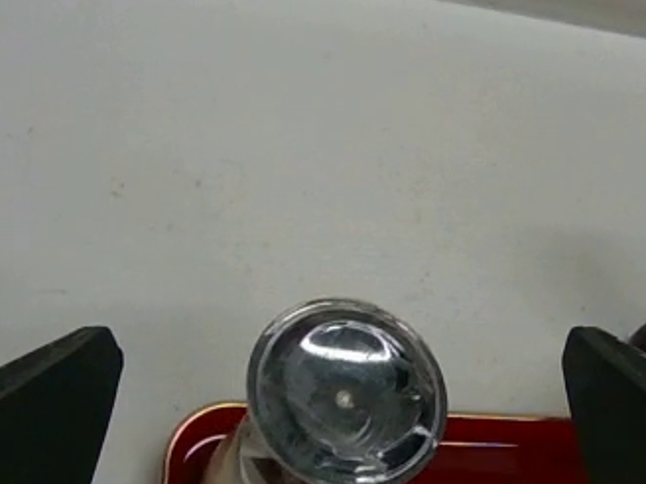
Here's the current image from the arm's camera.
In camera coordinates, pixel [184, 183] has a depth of 17 inches.
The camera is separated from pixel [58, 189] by 16 inches.
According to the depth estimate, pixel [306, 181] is 18 inches from the camera.
